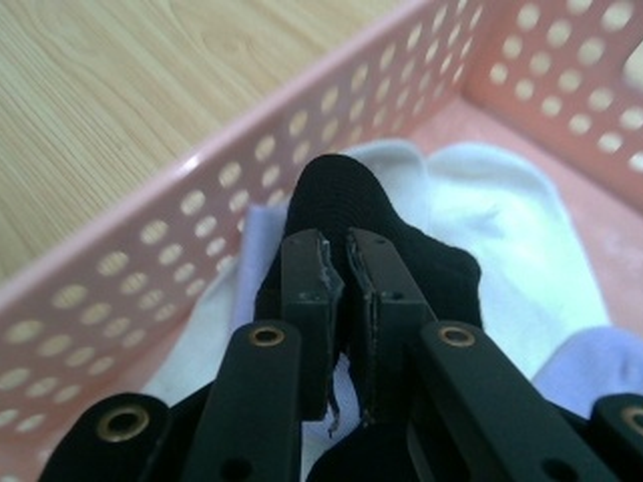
Do you think the white sock located at (x=493, y=211) or the pale lavender cloth located at (x=613, y=370) is closer to the camera? The pale lavender cloth.
Quick one: the spot at (x=111, y=300) nearer the lens than the spot at (x=236, y=308)? Yes.
is the spot at (x=135, y=278) more distant from the lens than the spot at (x=222, y=99) No.
how far away is the basket wall located at (x=169, y=262) from the camera in this shot
No need to be exact. 15 cm.
quick q: the spot at (x=587, y=270) under 30 cm from the cam? Yes.
How far does the spot at (x=619, y=183) lie from the point of view of this shot? No need to be exact. 21 cm.
